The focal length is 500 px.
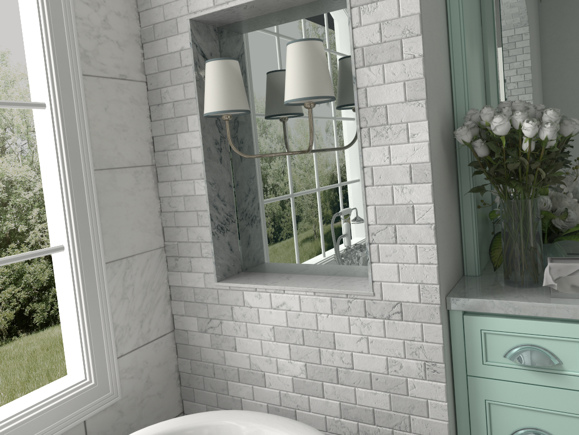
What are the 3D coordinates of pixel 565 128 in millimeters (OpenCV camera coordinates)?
(922, -225, 1672)

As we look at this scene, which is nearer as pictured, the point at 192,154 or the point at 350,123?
the point at 350,123

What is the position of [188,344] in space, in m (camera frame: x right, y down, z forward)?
(-0.45, 0.66, 2.25)

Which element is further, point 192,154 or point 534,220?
point 192,154

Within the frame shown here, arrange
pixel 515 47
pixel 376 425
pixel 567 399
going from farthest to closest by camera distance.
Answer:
pixel 515 47
pixel 376 425
pixel 567 399

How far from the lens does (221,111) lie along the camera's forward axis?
1.86 metres

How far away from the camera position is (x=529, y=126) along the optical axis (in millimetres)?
1549

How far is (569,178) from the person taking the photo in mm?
1890

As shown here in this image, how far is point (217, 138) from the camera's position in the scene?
215 centimetres

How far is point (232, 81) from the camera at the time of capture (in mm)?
1874

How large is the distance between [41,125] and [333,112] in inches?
42.8

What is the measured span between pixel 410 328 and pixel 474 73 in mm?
1045

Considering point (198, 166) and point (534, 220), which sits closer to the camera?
point (534, 220)

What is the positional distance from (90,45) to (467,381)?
185 cm

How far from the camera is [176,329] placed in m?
2.27

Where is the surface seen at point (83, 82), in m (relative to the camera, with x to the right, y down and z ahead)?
(-0.79, -0.43, 1.91)

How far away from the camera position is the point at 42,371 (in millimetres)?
7115

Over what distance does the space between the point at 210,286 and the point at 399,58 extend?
1.20m

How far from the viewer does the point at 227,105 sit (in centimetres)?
186

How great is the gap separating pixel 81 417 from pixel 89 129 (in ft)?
3.52

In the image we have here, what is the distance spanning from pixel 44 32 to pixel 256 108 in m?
0.84

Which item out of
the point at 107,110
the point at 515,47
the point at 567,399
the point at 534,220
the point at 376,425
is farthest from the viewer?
the point at 515,47

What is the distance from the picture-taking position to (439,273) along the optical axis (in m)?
1.65
